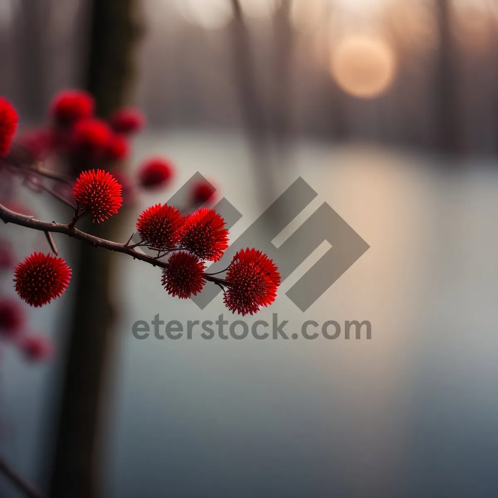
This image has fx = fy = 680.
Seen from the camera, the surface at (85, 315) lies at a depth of 546 millimetres.
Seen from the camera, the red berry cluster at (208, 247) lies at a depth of 244 millimetres.
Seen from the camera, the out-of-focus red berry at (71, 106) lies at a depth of 401 millimetres.
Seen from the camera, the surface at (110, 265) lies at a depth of 548 millimetres.
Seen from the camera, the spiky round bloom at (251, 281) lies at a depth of 243 millimetres.
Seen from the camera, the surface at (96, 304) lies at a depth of 547 millimetres.
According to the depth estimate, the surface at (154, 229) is 244 millimetres from the camera.
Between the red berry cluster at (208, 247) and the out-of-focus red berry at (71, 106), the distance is 199 millimetres.
